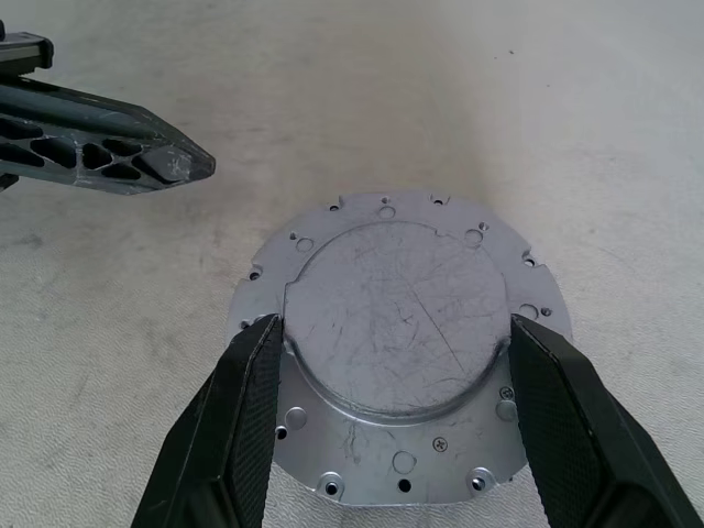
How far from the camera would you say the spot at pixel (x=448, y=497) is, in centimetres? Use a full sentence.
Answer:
From where the picture was taken, the spot at pixel (x=448, y=497) is about 8.8 cm away.
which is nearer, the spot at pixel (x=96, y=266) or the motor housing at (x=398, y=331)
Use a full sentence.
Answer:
The nearer to the camera, of the spot at pixel (x=96, y=266) and the motor housing at (x=398, y=331), is the motor housing at (x=398, y=331).
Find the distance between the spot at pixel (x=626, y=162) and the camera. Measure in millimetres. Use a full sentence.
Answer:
The distance between the lens and the spot at pixel (x=626, y=162) is 190 mm.
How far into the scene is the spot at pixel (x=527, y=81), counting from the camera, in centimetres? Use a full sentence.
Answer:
Seen from the camera, the spot at pixel (x=527, y=81) lies at a depth of 22.2 cm.
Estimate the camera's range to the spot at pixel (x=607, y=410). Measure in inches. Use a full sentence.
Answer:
The spot at pixel (x=607, y=410) appears at a camera distance of 2.7 in.
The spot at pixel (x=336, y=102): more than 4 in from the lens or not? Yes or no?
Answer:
Yes
